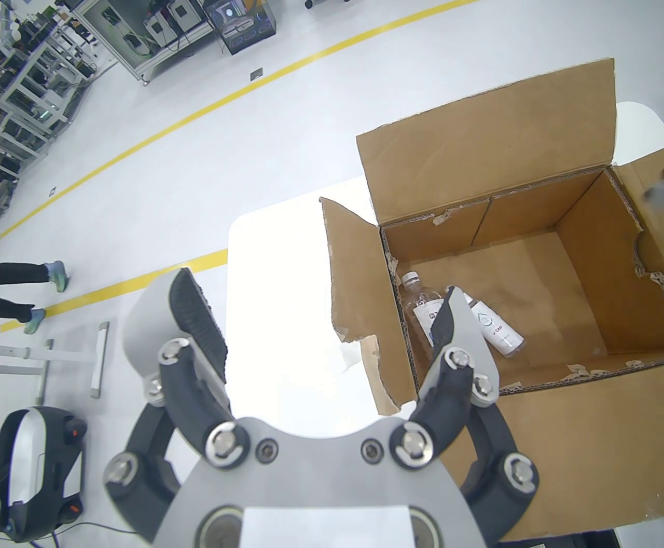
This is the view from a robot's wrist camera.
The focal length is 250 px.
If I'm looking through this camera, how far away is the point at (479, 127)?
The point at (479, 127) sits about 11.2 inches away.

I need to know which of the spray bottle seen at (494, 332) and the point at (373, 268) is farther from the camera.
My answer is the spray bottle seen at (494, 332).

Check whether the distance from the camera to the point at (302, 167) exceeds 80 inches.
nope

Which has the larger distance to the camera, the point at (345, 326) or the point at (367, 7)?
It's the point at (367, 7).

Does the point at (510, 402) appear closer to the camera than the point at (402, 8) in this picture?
yep

